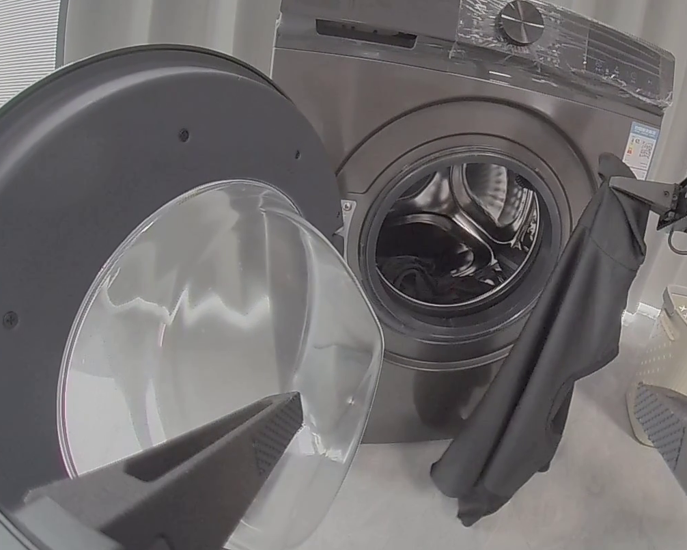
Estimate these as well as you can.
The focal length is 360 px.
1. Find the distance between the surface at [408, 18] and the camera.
Roughly 0.34m.
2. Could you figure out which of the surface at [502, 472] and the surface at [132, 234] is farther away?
The surface at [502, 472] is further away.
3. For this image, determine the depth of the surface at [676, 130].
That's 0.73m.
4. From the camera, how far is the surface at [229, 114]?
The depth is 0.22m.
